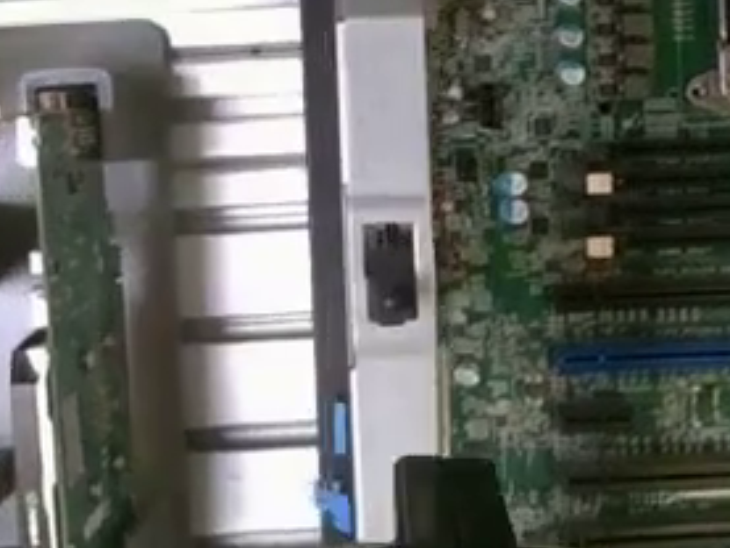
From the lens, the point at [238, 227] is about 373 mm away.
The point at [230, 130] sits 369 mm from the camera.
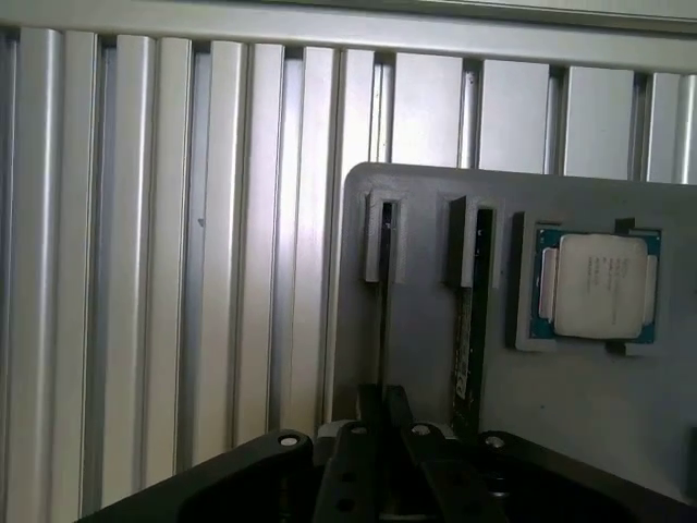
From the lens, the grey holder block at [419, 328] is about 184 mm away.
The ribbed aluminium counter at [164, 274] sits 188 mm from the camera.
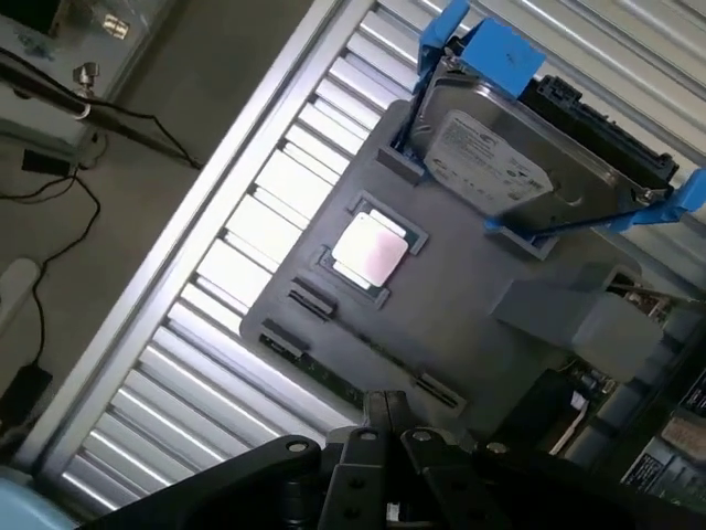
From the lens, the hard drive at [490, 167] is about 221 mm away.
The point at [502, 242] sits 296 mm from the camera.
